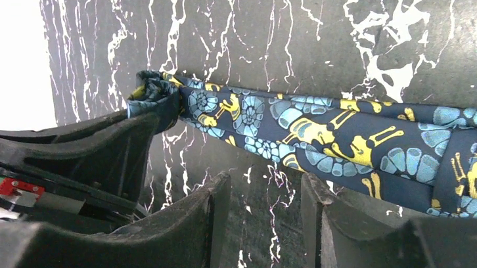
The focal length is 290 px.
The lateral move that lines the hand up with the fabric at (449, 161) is 10 cm right.
